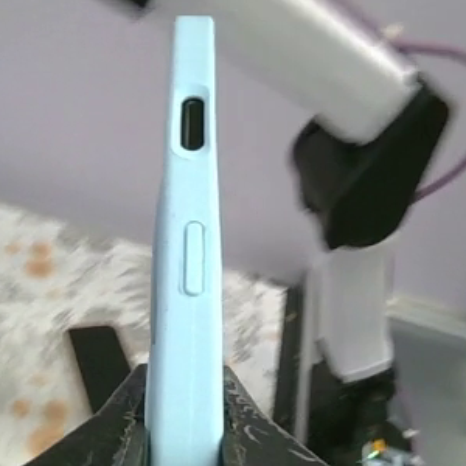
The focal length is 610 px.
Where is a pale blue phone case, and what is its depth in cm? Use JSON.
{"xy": [185, 311], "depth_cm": 11.0}
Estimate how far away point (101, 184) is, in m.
0.935
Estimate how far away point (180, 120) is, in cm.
14.1
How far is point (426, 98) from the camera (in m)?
0.384
